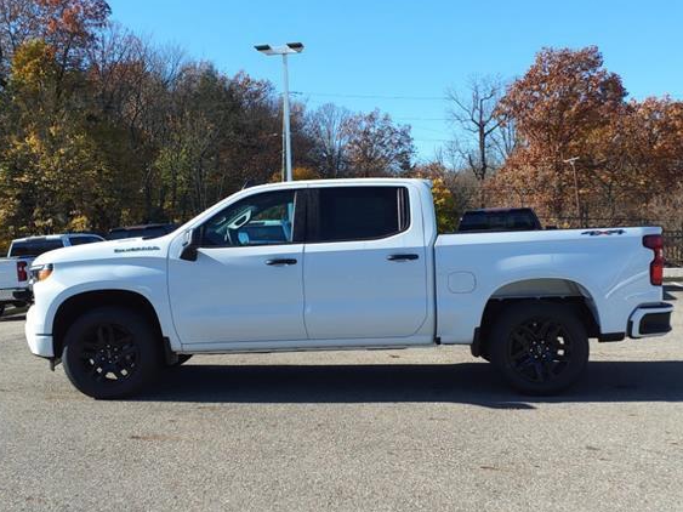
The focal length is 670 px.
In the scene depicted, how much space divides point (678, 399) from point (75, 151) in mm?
31158

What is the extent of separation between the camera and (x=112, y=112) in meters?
42.8

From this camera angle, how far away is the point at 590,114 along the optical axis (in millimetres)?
35817

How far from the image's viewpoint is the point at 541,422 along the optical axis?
5471 mm

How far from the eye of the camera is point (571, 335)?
618cm

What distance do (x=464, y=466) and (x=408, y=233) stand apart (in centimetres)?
237

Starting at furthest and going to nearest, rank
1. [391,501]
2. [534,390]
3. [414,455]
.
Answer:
[534,390], [414,455], [391,501]

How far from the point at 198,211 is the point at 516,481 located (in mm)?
44344

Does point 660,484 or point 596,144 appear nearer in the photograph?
point 660,484

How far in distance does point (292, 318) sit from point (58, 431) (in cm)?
222

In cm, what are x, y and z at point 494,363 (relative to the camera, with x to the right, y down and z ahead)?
(144, 102, 633)

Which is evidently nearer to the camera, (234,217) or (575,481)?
(575,481)

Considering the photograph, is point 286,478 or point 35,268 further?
point 35,268

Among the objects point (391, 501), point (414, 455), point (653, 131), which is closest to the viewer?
point (391, 501)

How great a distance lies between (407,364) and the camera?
8059 millimetres

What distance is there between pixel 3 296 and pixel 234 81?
145 ft

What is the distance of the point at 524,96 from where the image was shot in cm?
3652

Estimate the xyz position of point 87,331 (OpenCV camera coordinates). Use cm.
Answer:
(-245, 73, 644)

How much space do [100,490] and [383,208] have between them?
11.4ft

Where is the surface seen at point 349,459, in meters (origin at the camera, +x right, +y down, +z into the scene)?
(0.06, 1.45, 4.75)

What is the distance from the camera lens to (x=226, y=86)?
5404 centimetres

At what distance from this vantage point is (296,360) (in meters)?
8.38

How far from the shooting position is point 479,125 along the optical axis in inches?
2204
